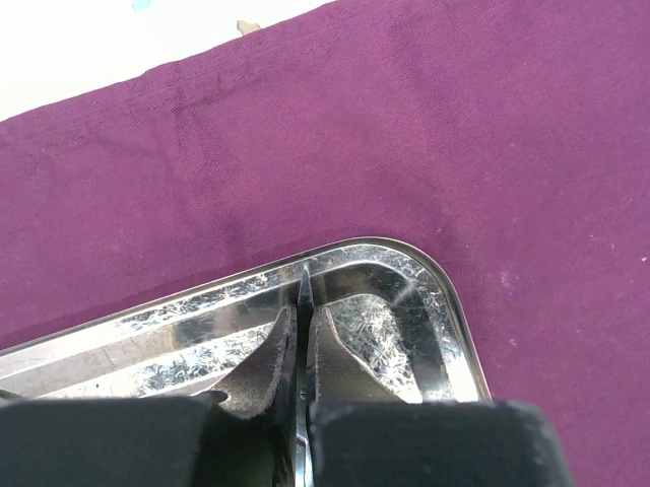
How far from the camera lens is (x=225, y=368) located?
0.484 ft

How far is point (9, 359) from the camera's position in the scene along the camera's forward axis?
0.490 feet

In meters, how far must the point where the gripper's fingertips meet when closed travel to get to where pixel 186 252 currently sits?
0.051

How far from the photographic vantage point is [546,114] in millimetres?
146

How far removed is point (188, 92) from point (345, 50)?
0.061 meters

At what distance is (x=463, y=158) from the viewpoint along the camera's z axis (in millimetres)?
146

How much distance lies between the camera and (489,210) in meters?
0.146

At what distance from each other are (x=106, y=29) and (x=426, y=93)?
0.409ft

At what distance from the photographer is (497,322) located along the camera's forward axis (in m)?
0.147

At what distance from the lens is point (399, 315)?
144 millimetres

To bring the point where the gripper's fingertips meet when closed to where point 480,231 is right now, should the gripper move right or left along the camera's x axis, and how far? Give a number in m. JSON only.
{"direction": "right", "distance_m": 0.064}

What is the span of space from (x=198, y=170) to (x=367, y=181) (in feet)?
0.207

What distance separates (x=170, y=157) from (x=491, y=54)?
0.126 meters

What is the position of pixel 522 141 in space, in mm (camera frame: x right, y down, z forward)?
(71, -39, 146)

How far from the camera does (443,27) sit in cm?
14.6

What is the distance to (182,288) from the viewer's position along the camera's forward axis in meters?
0.148

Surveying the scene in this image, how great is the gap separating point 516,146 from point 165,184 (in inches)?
5.19

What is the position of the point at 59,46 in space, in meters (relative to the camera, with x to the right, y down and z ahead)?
(-0.105, -0.077, 0.151)

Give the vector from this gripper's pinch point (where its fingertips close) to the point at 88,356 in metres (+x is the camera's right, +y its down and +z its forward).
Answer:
(-0.084, 0.017, 0.001)

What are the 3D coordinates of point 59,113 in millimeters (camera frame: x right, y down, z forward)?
(-103, -51, 148)

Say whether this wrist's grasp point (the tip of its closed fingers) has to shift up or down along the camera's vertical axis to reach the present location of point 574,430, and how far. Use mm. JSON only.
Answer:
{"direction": "down", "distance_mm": 45}

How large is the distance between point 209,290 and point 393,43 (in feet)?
0.376
